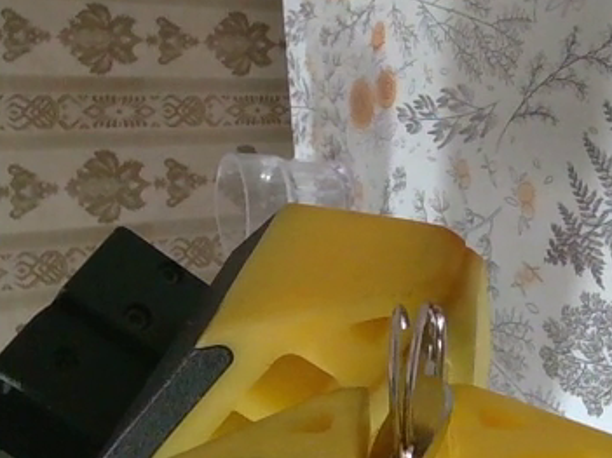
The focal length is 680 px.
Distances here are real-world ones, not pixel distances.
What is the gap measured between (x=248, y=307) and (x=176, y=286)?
6.9 cm

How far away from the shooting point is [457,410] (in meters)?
0.082

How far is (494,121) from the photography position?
1.199ft

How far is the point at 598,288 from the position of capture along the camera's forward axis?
307 mm

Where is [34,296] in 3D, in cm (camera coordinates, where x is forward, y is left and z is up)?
(64.7, 23.9, -5.8)

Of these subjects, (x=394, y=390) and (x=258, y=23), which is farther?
(x=258, y=23)

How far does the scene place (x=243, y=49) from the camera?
715 millimetres

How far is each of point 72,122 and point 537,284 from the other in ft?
1.559

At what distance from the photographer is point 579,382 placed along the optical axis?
0.326 m

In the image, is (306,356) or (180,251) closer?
(306,356)

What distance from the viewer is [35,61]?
2.115 ft

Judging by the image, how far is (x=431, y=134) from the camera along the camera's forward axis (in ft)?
1.398

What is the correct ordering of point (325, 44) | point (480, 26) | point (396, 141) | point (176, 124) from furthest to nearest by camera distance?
point (176, 124), point (325, 44), point (396, 141), point (480, 26)

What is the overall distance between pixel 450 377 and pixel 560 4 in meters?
0.264

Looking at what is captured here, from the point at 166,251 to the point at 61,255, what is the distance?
0.093m

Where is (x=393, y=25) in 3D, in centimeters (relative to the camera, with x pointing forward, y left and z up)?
(45.7, -6.0, 14.1)

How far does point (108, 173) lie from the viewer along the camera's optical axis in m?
0.669

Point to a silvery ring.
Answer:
(393, 357)
